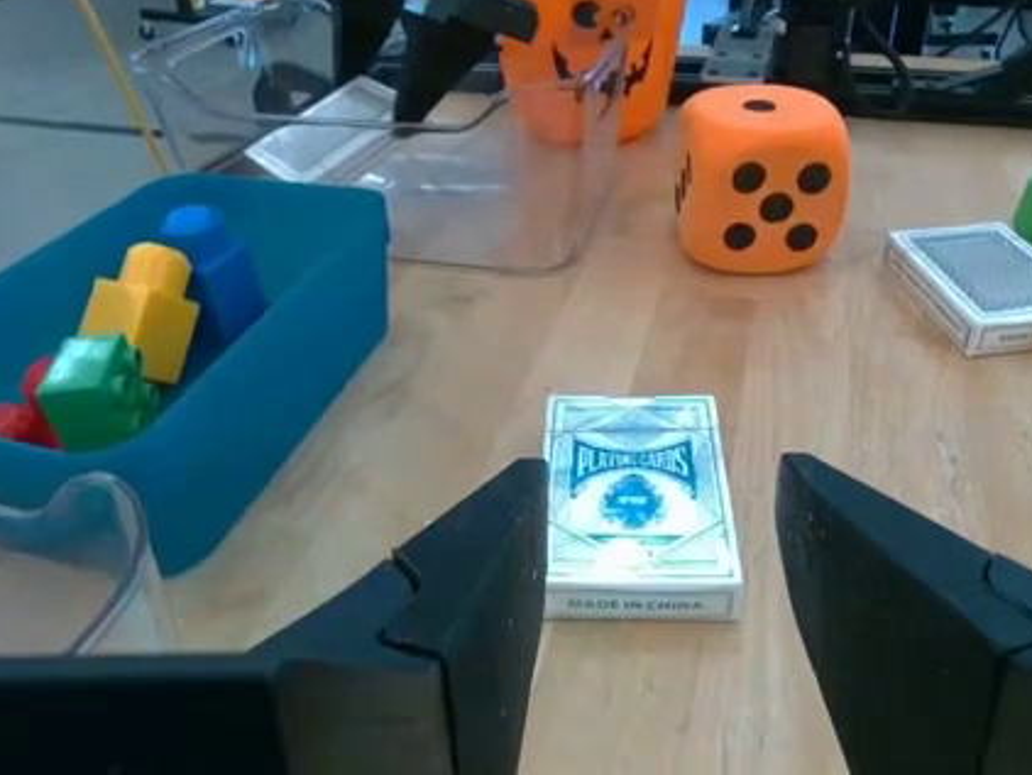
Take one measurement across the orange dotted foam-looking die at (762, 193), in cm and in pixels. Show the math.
Actual size ≈ 9.9 cm
Endpoints: (762, 86), (762, 272)
Apparent size = 272 - 86 = 186 px
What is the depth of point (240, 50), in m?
0.508
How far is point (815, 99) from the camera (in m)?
0.414
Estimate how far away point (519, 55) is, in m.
0.538
